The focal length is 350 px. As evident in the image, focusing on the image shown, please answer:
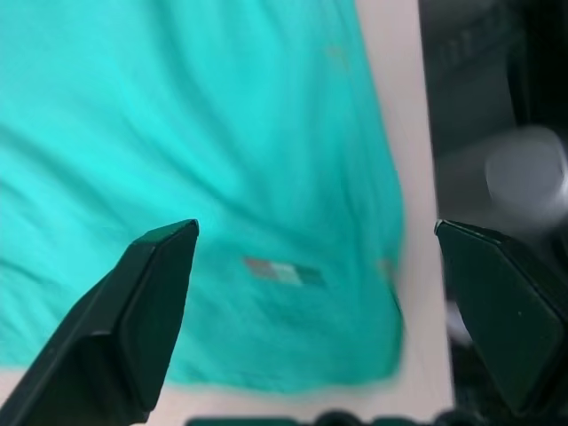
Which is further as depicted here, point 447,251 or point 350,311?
point 350,311

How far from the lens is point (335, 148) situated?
0.155 meters

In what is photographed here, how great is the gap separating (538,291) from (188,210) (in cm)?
13.2

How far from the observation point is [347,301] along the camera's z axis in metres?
0.144

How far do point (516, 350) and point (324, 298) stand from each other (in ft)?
0.273

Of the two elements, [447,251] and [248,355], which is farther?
[248,355]

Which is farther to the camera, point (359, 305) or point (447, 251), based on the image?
point (359, 305)

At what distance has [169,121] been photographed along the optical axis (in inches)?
6.46

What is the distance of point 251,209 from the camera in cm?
15.6

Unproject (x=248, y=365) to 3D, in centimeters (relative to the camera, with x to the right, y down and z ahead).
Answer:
(-1.4, 6.3, 14.6)

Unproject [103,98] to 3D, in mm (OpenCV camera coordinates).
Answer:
(-86, -57, 168)

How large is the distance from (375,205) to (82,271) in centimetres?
13.5

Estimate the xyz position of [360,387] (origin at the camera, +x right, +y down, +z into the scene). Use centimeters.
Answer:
(3.3, 7.1, 14.2)

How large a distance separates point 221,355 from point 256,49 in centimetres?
14.1

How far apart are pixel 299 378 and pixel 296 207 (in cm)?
7.2

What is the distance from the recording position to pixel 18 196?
163mm

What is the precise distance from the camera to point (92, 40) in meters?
0.171

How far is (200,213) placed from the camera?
0.519ft

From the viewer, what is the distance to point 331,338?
14.3 centimetres

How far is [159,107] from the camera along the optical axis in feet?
0.541

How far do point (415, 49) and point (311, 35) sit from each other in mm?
50
